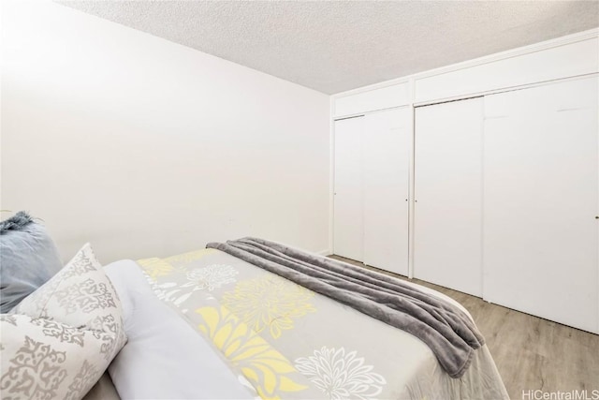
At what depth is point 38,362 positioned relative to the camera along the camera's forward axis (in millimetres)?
638

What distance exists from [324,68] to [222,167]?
1.57 metres

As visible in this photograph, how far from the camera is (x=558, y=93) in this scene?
91.4 inches

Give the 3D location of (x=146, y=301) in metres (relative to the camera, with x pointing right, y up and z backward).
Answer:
(-0.67, -0.44, -1.19)

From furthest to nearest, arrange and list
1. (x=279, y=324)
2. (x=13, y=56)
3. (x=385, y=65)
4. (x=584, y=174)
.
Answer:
1. (x=385, y=65)
2. (x=584, y=174)
3. (x=13, y=56)
4. (x=279, y=324)

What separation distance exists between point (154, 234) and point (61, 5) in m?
1.86

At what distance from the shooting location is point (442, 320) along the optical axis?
1.17m

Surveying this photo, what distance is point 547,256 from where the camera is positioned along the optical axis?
7.89ft

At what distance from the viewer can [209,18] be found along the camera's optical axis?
2119mm

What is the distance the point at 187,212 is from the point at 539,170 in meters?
3.28

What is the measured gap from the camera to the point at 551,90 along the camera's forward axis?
235cm

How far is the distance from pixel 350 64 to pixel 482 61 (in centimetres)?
129

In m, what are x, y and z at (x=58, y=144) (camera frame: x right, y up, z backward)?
(-1.79, 0.41, -2.02)

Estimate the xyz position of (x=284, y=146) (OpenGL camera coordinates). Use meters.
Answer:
(-0.20, 0.68, -3.48)

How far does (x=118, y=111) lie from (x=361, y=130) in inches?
110

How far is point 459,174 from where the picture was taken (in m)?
2.91

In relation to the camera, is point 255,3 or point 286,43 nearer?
point 255,3

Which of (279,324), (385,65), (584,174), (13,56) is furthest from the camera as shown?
(385,65)

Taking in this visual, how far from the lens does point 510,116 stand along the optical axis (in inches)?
101

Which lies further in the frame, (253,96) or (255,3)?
(253,96)

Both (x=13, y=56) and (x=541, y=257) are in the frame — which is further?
(x=541, y=257)

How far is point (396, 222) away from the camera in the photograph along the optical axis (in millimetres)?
3424

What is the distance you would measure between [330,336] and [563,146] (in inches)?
104
